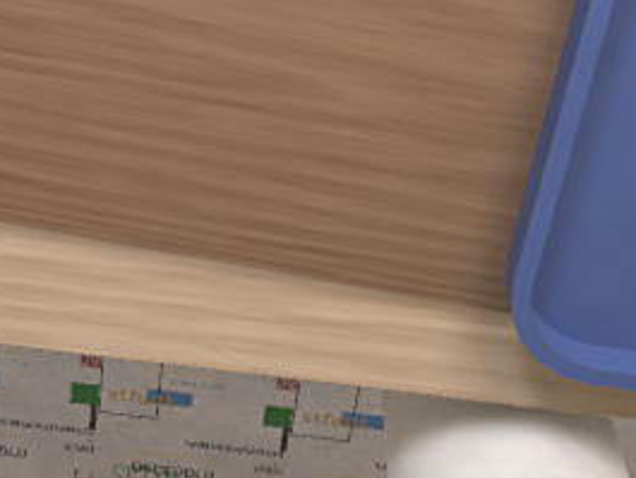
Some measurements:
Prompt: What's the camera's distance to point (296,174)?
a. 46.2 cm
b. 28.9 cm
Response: a. 46.2 cm

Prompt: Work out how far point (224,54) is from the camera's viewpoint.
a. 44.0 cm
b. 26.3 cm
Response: a. 44.0 cm

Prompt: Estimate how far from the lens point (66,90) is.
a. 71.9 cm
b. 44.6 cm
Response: b. 44.6 cm

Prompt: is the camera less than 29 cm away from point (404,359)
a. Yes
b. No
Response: b. No

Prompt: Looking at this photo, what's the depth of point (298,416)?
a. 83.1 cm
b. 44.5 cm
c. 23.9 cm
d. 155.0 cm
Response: d. 155.0 cm

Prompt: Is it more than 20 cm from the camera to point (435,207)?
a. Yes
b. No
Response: a. Yes

